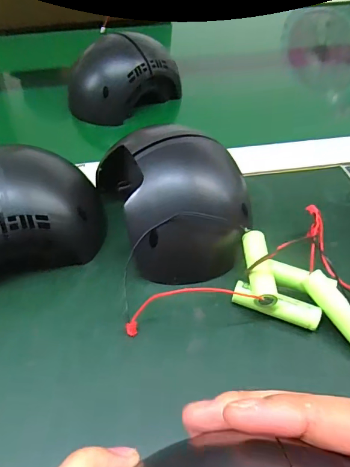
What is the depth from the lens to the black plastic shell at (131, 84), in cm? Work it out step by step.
Edges: (68, 80), (180, 80)
Actual size across the line of sight ≈ 12.3 cm
Size in the image = 180 − 68 = 112 px
Focal length ≈ 380 px
Distance from the camera = focal length × actual size / size in the image = 380 × 12.3 / 112 = 41.7 cm
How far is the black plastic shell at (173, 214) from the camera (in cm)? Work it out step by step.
Edges: (173, 124), (173, 284)
Actual size across the line of sight ≈ 11.3 cm
Size in the image = 284 − 124 = 160 px
Distance from the camera = focal length × actual size / size in the image = 380 × 11.3 / 160 = 26.8 cm
